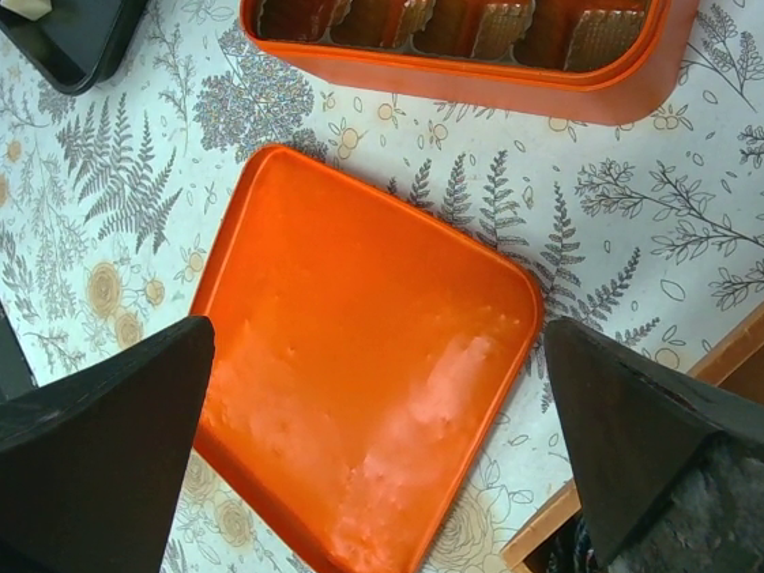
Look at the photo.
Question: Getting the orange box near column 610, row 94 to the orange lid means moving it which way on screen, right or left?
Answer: Left.

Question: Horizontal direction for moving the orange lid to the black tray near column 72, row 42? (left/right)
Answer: Left.

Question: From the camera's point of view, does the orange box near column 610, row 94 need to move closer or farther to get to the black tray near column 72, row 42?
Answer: Farther.

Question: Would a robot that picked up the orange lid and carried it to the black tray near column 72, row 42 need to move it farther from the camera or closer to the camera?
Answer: Farther.

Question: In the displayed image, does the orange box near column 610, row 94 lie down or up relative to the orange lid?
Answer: Up.

